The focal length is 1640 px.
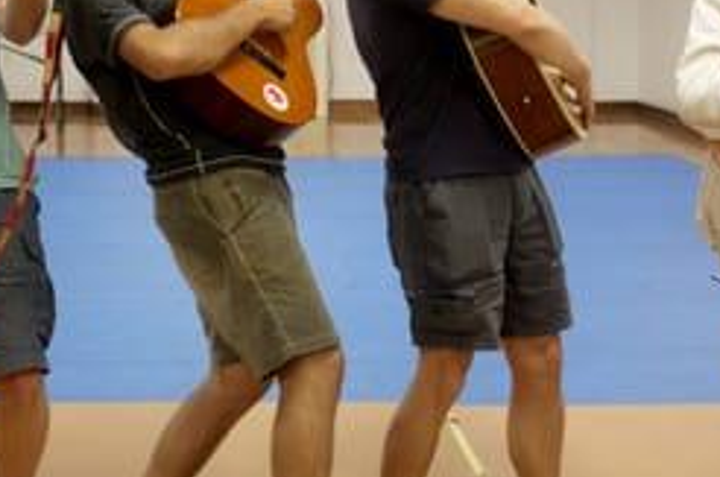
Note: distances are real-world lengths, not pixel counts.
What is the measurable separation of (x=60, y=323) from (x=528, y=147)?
3.01m

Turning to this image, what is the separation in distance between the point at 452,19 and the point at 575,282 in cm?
368

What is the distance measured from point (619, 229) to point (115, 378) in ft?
11.1

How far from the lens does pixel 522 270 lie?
3315 mm

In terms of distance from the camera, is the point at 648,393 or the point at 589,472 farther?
the point at 648,393

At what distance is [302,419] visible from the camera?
309 cm

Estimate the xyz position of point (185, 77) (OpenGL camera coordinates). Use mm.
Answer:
(-316, 292, -2967)

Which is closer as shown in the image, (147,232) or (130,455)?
(130,455)

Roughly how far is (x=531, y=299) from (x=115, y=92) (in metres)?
0.93

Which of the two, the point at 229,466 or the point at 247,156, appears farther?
the point at 229,466

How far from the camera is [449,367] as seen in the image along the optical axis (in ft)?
10.7

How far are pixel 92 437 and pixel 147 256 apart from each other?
3.18m

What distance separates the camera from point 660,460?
12.6 feet

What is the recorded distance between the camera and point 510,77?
3.10 meters

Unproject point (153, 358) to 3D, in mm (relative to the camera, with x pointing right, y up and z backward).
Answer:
(-673, -392, -5372)

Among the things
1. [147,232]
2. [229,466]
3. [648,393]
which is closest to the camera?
[229,466]

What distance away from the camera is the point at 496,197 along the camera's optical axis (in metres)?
3.23

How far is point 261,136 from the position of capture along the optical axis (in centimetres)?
307

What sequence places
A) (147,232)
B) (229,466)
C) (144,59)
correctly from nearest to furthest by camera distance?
(144,59), (229,466), (147,232)

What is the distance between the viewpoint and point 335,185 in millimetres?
9075

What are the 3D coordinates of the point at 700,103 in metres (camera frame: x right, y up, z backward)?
(0.63, 0.25, -3.10)

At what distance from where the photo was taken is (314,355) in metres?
3.09

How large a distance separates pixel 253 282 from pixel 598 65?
34.4 feet
